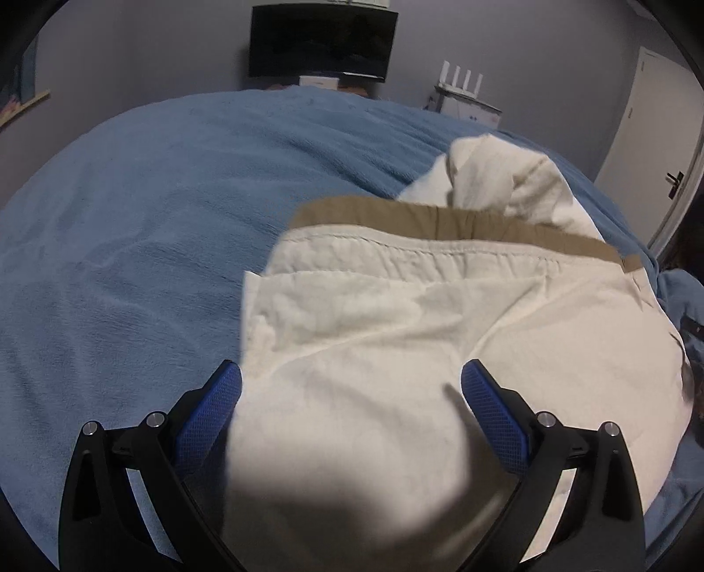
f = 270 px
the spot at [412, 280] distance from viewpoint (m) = 0.137
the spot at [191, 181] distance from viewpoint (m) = 0.256
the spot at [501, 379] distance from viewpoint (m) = 0.109
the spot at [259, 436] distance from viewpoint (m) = 0.093
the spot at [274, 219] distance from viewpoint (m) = 0.232
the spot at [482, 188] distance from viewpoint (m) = 0.174
